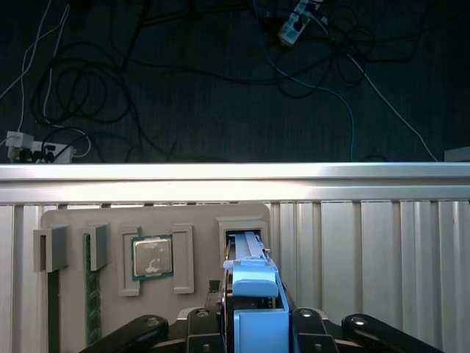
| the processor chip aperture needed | 3.4cm. |
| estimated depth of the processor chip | 25.4cm. |
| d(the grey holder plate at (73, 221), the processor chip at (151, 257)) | 7.9cm. |
